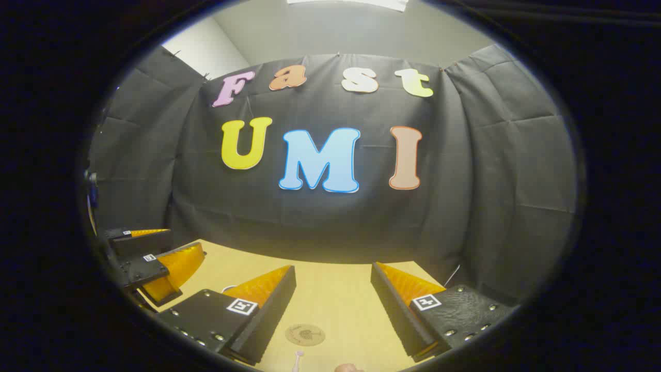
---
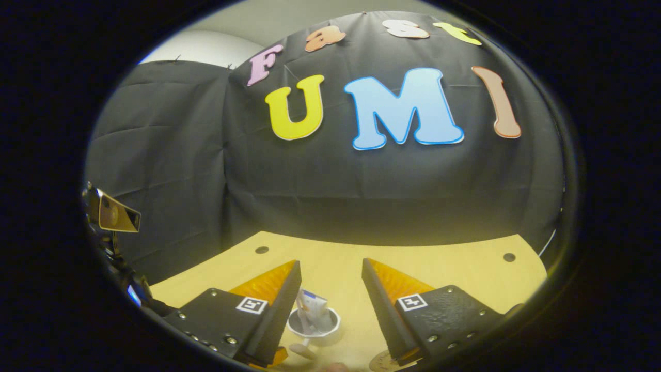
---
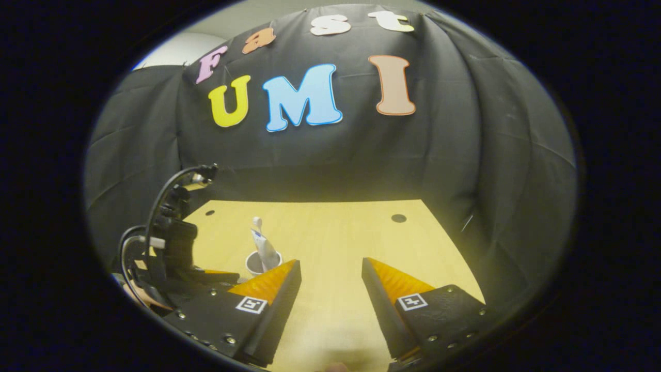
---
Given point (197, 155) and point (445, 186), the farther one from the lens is point (197, 155).
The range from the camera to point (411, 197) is 682 millimetres.
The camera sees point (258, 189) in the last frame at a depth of 835 millimetres.
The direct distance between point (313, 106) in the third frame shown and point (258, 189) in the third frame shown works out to 553 millimetres.
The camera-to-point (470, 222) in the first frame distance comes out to 626 millimetres.
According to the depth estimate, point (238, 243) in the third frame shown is 478 millimetres from the camera.
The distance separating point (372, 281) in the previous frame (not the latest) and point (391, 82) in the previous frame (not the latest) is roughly 607 millimetres.
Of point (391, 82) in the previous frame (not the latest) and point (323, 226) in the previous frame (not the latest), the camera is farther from point (323, 226) in the previous frame (not the latest).
